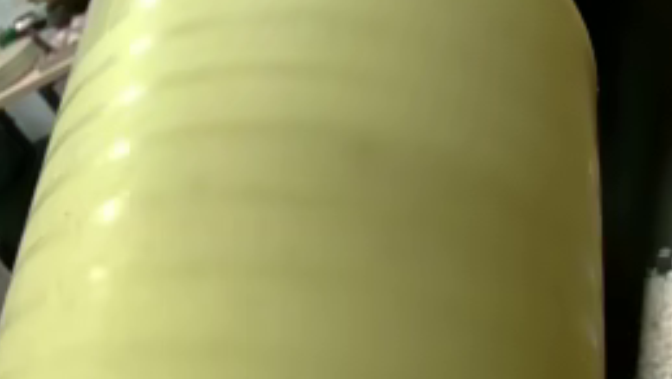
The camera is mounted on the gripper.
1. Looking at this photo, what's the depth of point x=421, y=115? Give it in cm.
7.7 cm.
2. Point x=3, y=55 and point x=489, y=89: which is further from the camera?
Point x=3, y=55.
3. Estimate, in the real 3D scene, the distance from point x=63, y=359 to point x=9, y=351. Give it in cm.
1.0 cm.
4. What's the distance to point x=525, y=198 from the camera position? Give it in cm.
8.0 cm.
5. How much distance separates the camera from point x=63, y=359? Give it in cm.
7.1 cm.
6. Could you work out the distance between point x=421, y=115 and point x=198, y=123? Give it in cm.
2.0 cm.
